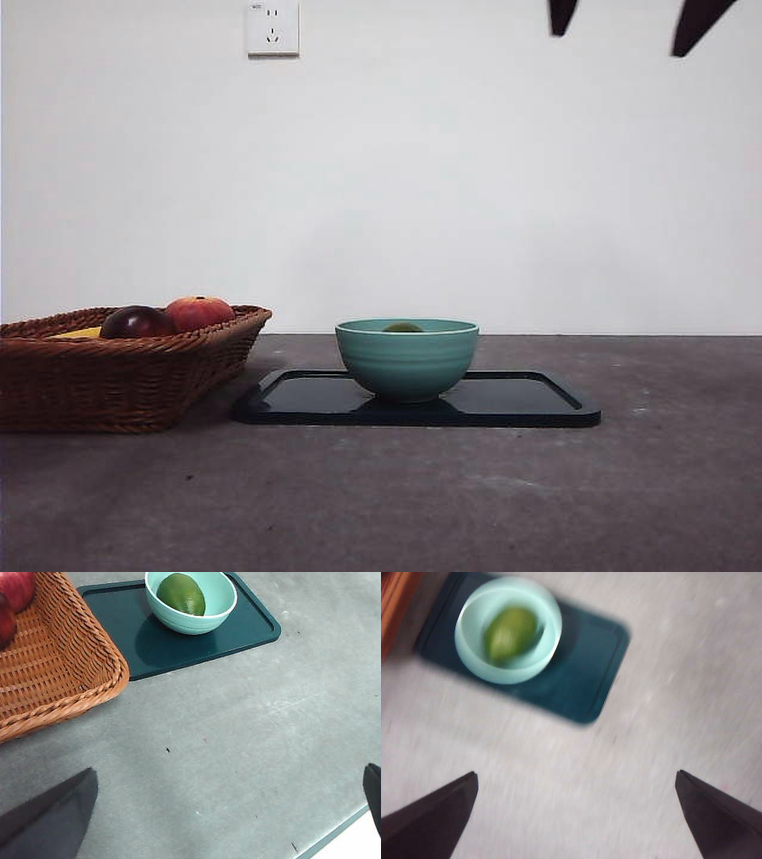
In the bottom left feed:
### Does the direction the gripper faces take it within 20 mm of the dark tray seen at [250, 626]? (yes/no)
no

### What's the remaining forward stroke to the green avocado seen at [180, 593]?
around 366 mm

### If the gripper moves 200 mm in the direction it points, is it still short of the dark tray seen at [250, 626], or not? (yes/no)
yes

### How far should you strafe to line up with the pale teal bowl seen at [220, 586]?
left: 17 mm

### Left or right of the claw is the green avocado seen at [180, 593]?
left

